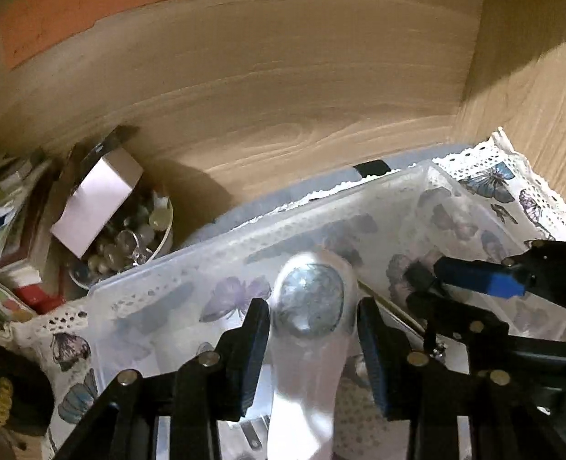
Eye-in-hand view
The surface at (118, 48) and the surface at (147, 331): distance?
0.219 m
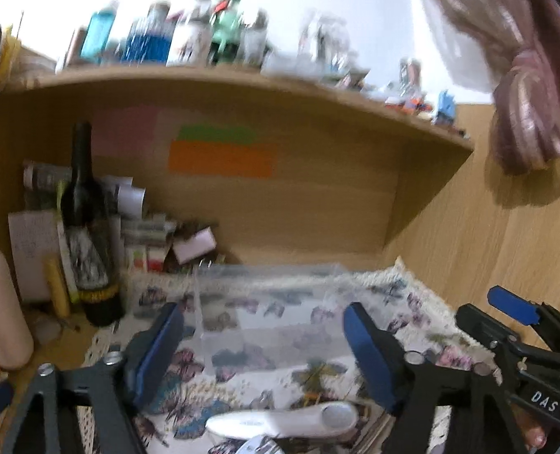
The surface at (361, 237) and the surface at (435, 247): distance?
0.192 m
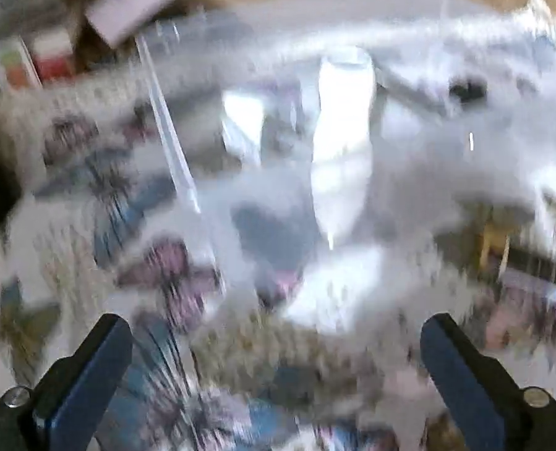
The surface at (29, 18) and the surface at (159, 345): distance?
0.216 m
